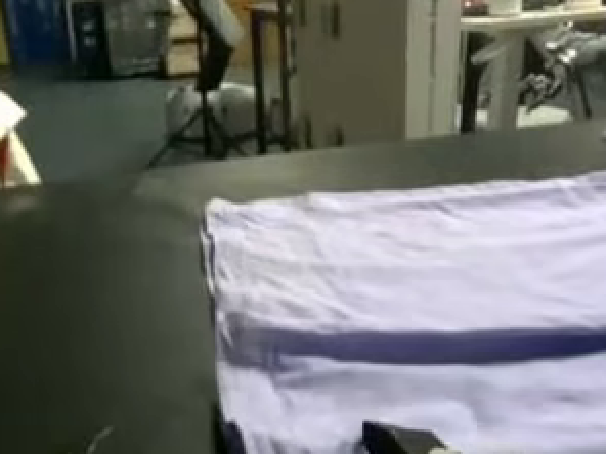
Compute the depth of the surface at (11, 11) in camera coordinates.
The camera is 7.04 metres from the surface at (11, 11).
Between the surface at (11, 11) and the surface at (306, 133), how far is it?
~6.31 metres
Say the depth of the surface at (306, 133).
Roughly 1.96 metres.
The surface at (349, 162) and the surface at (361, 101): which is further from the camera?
It's the surface at (361, 101).
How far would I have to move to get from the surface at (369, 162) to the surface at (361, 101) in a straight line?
Estimated: 1.04 metres.
